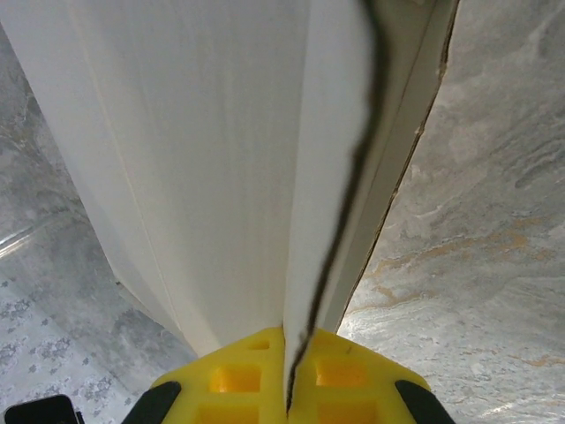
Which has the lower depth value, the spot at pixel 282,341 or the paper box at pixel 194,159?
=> The spot at pixel 282,341
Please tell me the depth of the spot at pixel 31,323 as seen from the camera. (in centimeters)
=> 68.4 centimeters
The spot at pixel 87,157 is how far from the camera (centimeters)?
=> 17.8 centimeters
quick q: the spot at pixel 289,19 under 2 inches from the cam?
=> No
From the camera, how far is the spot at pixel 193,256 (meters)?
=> 0.172 meters
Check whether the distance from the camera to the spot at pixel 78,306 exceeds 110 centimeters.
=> No
